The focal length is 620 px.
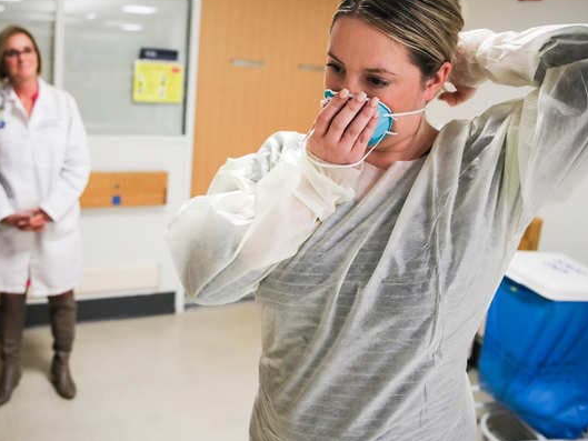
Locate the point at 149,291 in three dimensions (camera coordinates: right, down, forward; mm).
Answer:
(-912, 448, 3921)

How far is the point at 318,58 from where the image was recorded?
14.2 ft

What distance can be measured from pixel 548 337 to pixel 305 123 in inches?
95.3

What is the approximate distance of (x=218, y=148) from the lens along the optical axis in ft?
13.4

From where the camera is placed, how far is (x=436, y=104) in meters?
4.06

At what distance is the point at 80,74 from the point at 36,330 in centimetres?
149

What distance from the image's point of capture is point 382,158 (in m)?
1.12

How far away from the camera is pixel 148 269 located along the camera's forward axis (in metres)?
3.86

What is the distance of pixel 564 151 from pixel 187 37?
3.11 meters

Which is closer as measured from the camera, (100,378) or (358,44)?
(358,44)

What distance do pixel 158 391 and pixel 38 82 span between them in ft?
5.23

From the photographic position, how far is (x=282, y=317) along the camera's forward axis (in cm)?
108

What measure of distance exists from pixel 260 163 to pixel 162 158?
2.76m

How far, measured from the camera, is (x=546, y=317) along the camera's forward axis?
8.32ft

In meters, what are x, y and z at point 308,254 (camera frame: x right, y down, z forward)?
(0.02, 0.06, 1.03)

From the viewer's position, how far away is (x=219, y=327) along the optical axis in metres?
3.89

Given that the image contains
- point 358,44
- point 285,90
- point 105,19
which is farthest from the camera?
point 285,90

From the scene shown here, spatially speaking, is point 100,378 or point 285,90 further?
point 285,90

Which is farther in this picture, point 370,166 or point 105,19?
point 105,19

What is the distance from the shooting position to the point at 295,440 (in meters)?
1.11

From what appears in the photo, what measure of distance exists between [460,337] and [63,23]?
9.94 feet

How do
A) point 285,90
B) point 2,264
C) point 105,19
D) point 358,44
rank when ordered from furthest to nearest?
point 285,90 → point 105,19 → point 2,264 → point 358,44

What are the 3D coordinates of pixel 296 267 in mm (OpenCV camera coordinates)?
(4, 78, 1033)
